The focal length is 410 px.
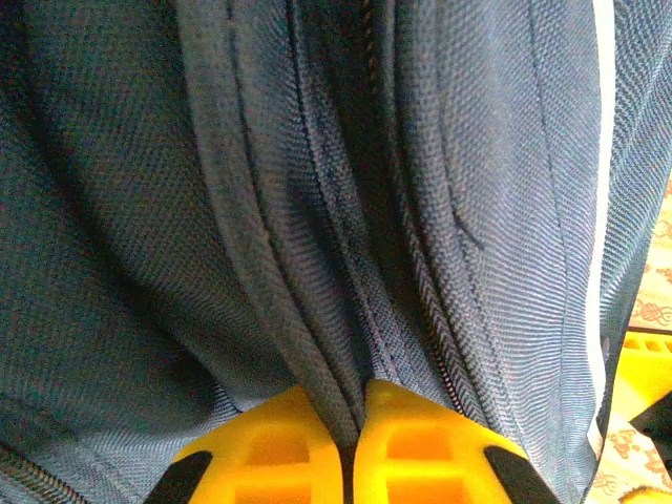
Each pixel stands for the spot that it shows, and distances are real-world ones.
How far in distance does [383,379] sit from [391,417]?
0.078 feet

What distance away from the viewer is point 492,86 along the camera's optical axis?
0.074 m

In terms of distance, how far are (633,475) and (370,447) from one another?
74.8cm

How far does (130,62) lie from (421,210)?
56 mm

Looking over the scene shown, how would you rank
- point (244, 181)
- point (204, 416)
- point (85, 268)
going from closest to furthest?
point (244, 181) < point (85, 268) < point (204, 416)

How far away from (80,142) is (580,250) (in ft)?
0.385

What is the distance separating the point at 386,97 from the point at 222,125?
2.7 centimetres

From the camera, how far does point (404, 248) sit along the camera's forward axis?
8.1 cm

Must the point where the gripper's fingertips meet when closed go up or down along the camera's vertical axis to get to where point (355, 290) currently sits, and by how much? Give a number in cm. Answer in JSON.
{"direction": "up", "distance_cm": 2.6}

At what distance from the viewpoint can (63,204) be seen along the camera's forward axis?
83 millimetres

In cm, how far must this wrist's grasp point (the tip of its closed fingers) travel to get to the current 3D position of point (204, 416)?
4.5

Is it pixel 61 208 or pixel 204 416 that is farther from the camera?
pixel 204 416

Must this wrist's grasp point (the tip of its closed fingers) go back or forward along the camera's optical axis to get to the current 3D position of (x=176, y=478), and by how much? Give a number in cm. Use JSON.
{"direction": "back", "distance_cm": 3.7}

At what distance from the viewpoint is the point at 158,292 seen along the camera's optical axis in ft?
0.298

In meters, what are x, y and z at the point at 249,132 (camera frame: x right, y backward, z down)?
(-0.014, -0.065, -0.019)

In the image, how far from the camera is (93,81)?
7.1 centimetres

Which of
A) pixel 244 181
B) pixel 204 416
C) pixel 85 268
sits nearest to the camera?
pixel 244 181

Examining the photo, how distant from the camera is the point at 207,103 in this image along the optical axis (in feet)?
0.208

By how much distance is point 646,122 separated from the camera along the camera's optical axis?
0.099 m

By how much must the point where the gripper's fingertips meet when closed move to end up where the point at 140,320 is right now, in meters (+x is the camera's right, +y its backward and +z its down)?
(-0.050, -0.005, -0.018)

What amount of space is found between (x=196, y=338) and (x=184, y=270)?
0.072 feet

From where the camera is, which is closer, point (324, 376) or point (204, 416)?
point (324, 376)

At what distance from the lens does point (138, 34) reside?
0.066 m

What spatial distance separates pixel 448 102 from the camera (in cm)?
6.9

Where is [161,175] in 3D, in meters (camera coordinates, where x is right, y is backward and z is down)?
(-0.033, -0.076, -0.014)

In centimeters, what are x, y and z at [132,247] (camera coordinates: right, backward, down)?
(-4.3, -8.4, -0.1)
